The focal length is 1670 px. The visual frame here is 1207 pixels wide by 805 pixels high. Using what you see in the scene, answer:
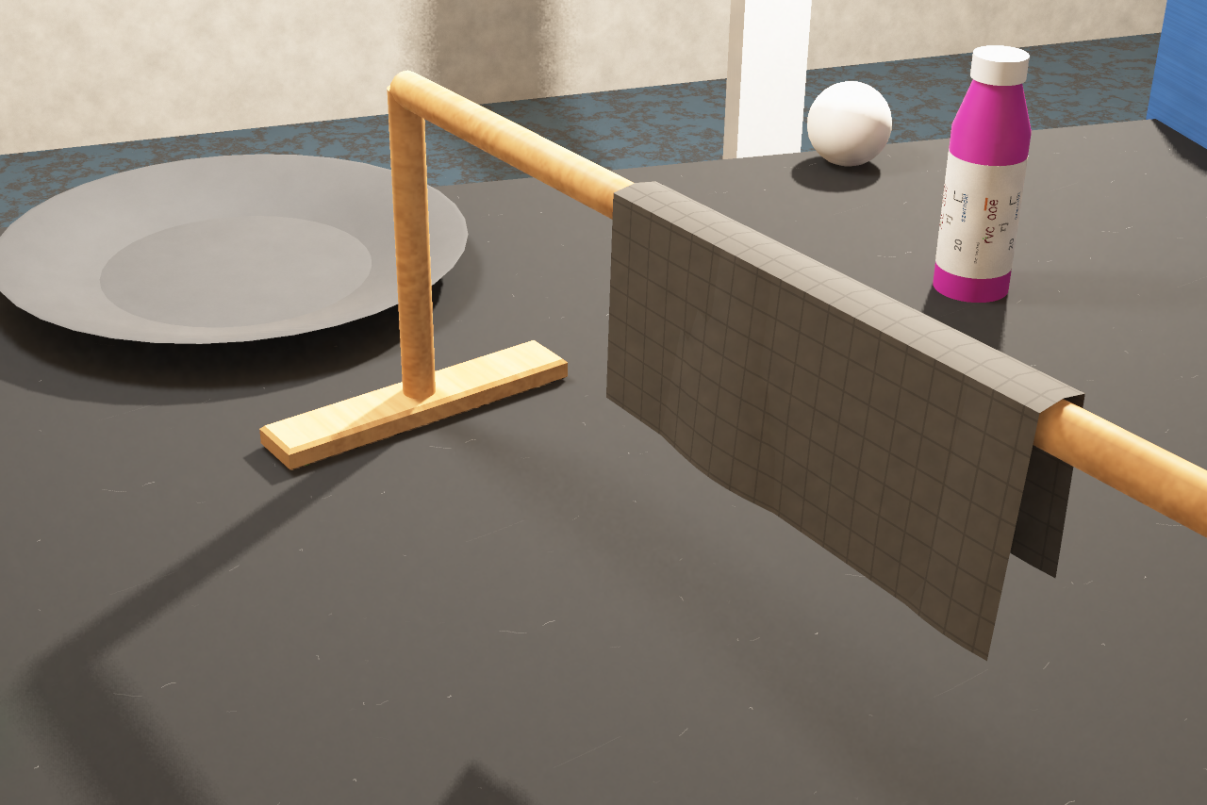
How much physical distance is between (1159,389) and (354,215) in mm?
485

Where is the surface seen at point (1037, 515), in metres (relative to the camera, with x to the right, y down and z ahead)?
(0.137, 0.035, 0.526)

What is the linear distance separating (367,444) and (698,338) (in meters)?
0.254

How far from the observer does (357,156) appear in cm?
348.1

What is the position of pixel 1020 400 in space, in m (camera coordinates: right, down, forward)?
(0.122, -0.001, 0.491)

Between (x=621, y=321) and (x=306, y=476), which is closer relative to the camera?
(x=621, y=321)

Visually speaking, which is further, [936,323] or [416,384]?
[416,384]

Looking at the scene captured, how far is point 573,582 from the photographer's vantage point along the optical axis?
28.01 inches

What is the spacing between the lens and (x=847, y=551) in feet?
1.862

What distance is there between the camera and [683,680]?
655mm

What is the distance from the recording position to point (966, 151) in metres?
0.919

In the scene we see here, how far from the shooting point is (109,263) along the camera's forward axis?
0.978m

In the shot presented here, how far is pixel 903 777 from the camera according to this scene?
0.608 m

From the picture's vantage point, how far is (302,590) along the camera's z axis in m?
0.704

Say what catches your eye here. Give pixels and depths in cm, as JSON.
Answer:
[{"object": "bottle", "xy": [984, 179], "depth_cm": 92.0}]

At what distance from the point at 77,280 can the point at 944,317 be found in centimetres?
49.0

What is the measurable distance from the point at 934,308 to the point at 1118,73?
3330 mm

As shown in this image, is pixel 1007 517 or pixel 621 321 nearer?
pixel 1007 517
